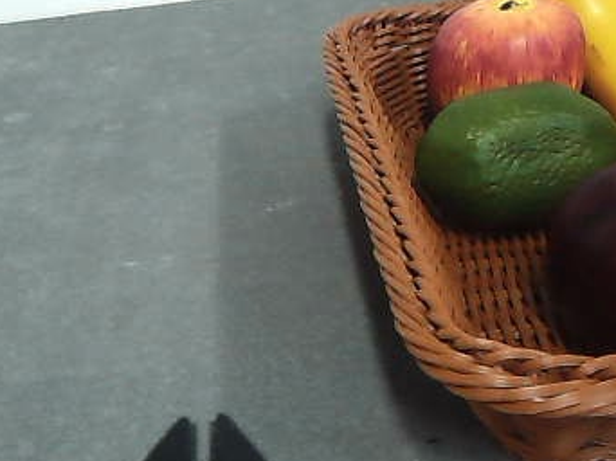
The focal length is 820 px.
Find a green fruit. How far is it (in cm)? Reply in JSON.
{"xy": [505, 152], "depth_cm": 31.1}
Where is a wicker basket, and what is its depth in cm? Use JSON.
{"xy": [570, 413], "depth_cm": 19.7}
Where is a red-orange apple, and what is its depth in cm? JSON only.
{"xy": [512, 36], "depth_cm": 35.4}
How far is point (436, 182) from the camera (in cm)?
32.6
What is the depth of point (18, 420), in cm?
29.7
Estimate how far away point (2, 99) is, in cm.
57.1
